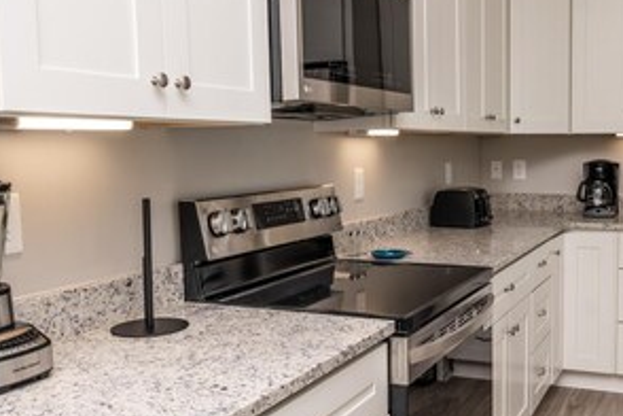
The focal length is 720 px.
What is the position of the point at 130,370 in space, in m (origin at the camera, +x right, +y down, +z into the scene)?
(-0.31, 0.29, 1.34)

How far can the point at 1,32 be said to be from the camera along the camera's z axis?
1104mm

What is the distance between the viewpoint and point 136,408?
1.15 meters

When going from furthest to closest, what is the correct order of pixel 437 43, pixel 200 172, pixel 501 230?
pixel 501 230
pixel 437 43
pixel 200 172

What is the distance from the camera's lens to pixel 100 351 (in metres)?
1.48

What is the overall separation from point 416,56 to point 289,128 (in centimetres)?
52

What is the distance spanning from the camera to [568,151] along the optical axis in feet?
12.9

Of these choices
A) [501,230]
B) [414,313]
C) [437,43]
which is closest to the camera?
[414,313]

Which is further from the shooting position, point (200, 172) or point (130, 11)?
point (200, 172)

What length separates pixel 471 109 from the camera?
302cm

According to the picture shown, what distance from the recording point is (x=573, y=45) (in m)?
3.56

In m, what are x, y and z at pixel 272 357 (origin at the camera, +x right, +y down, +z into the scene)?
(-0.07, 0.28, 1.38)

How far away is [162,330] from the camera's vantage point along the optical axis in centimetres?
161

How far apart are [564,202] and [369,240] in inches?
64.6

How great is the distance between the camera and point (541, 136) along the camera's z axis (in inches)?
158

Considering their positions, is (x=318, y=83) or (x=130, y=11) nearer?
(x=130, y=11)

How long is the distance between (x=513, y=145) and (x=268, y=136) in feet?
7.35

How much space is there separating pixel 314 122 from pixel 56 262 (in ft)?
3.40

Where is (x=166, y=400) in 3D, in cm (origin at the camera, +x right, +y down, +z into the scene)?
(-22, 30, 118)

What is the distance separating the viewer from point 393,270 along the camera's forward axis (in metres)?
2.27

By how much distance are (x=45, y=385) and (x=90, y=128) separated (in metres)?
0.52

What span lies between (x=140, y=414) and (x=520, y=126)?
2.86 m

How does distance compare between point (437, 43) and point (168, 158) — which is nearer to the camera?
point (168, 158)
